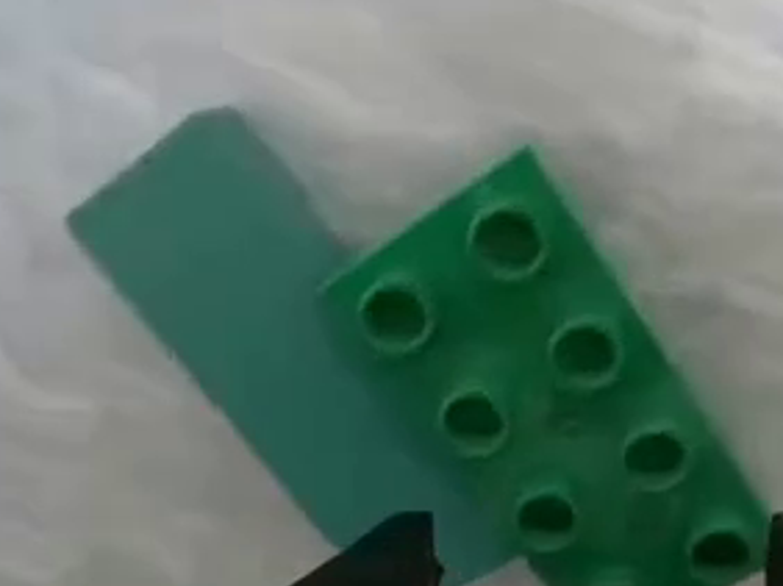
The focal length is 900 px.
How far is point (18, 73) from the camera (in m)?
0.13
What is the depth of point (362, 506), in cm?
12.6
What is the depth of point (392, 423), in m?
0.12
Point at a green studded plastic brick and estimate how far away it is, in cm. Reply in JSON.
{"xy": [487, 317], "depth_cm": 10.9}
